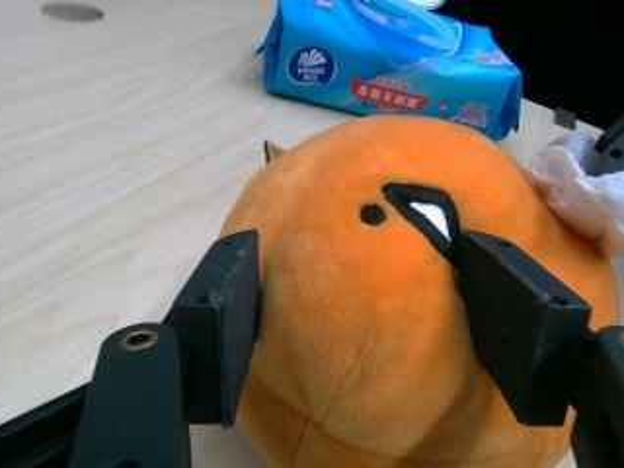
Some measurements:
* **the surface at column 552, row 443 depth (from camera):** 3.5 in
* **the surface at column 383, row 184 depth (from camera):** 3.8 in
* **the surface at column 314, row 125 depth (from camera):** 12.4 in
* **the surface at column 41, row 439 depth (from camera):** 2.3 in
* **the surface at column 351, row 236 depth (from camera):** 3.6 in
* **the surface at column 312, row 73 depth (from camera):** 12.4 in
